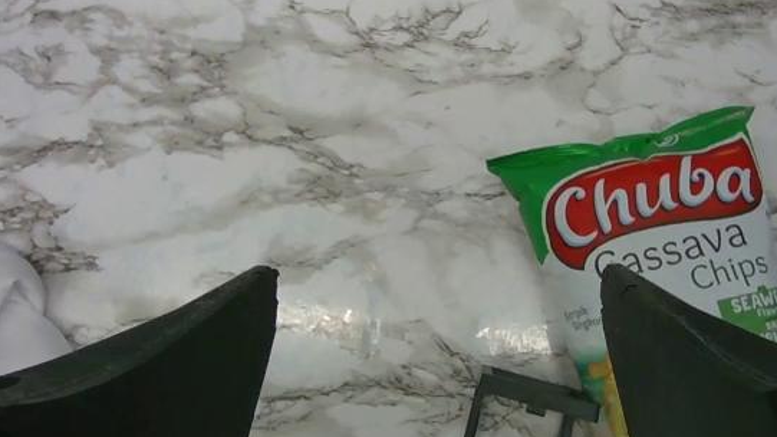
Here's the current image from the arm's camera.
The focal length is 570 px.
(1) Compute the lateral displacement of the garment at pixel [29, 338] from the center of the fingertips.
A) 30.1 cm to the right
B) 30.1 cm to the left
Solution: B)
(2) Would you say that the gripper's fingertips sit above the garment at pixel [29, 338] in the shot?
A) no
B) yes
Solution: B)
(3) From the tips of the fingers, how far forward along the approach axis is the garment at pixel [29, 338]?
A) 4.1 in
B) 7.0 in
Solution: A)
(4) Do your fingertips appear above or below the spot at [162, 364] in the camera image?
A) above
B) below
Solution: A)
